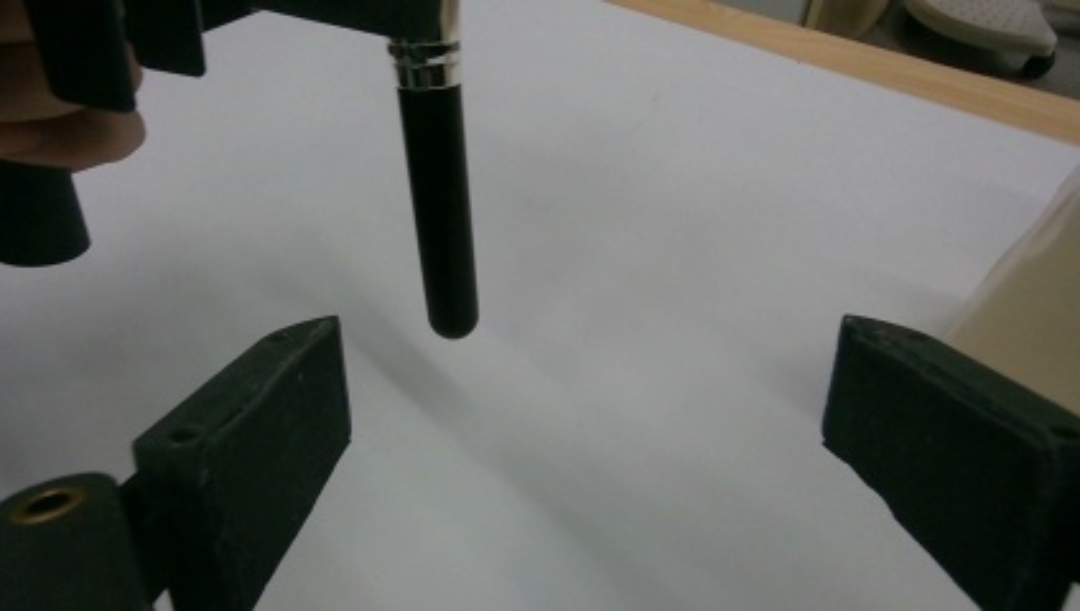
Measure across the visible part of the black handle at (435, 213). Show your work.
Actual size ≈ 1.4 cm
Edges: (416, 215), (466, 210)
Apparent size = sqrt((466 - 416)^2 + (215 - 210)^2) = 50 px
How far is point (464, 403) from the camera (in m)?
0.21
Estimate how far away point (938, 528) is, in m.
0.07
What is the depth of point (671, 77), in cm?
36.5
